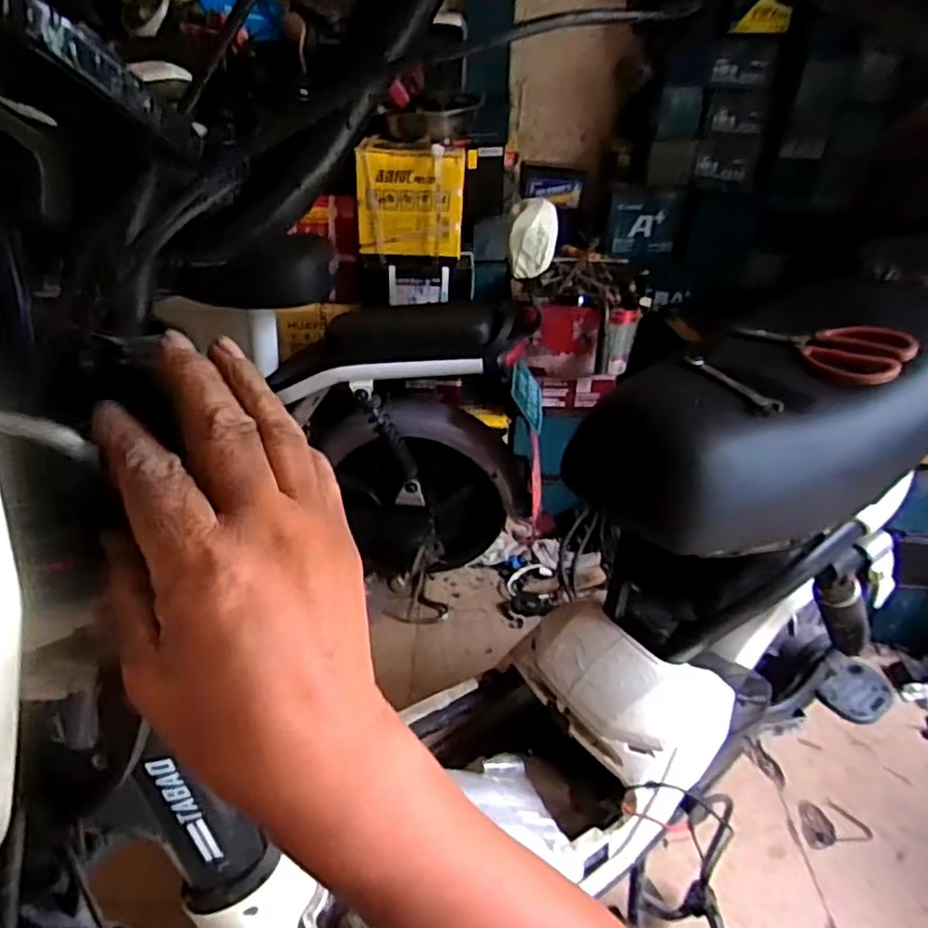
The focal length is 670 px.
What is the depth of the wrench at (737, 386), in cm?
60.7
